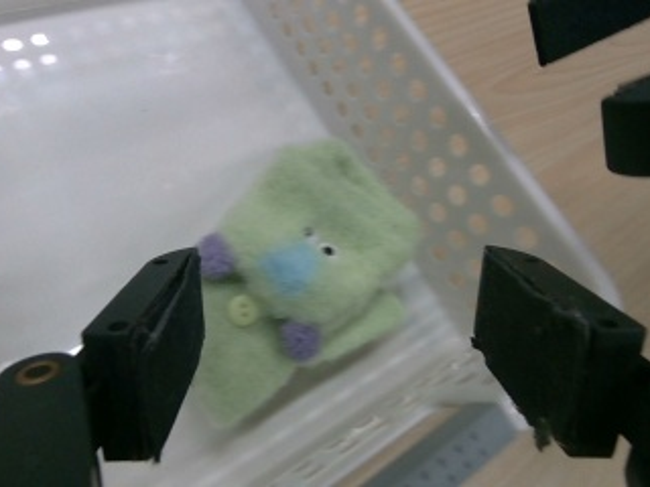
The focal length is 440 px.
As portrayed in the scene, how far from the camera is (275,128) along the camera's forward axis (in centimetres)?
24.4

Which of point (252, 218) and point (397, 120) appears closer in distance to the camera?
point (252, 218)

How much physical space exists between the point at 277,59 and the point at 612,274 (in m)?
0.238

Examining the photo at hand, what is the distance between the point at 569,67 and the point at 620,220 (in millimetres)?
131

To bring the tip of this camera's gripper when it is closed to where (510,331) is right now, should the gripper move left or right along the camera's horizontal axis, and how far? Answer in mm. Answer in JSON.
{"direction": "right", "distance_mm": 30}

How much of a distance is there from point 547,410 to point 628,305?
0.236 m

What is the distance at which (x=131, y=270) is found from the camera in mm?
192

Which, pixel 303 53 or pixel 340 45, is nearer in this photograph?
pixel 340 45

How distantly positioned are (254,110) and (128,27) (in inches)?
3.45

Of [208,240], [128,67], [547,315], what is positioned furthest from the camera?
[128,67]

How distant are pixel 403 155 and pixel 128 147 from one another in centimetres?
13.5

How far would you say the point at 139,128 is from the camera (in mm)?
221

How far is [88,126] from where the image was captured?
213 millimetres

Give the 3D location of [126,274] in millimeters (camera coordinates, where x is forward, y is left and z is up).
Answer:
(191, 88, -14)

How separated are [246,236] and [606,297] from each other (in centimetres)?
12.4

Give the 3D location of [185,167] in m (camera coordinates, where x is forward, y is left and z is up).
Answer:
(0.220, 0.071, 0.039)

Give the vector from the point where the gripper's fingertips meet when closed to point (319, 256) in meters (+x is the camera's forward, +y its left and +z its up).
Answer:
(0.057, 0.008, 0.001)

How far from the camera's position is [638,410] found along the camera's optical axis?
0.066 meters

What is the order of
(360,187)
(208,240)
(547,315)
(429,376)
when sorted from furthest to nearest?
(429,376)
(360,187)
(208,240)
(547,315)

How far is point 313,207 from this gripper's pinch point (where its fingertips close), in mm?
67

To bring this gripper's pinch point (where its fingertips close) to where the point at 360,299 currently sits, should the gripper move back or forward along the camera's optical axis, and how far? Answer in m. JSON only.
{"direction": "forward", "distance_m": 0.057}

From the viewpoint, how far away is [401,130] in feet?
0.662

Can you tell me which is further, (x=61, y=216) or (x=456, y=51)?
(x=456, y=51)

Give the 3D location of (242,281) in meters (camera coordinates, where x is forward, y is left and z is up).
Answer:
(0.154, 0.029, -0.013)

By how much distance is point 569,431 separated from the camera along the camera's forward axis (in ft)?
0.225

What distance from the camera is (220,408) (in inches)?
5.92

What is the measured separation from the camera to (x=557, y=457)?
8.38 inches
